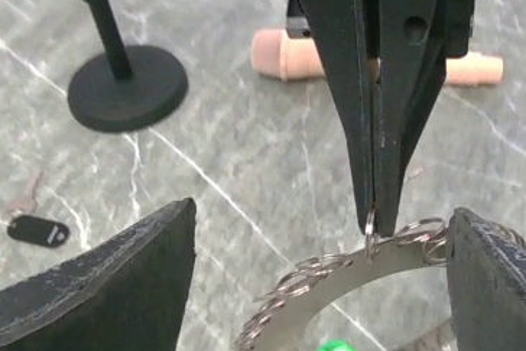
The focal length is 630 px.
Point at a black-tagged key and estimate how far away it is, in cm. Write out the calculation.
Pixel: (36, 231)
Edge pixels: (9, 224), (67, 238)
Size in the image = sqrt((67 - 9)**2 + (238 - 224)**2) = 60 px
Actual size ~ 4.9 cm
Distance from the camera = focal length * actual size / size in the image = 630 * 4.9 / 60 = 51.5 cm
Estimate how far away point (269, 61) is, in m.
0.578
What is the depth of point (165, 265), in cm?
12.3
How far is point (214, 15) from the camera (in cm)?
67.3
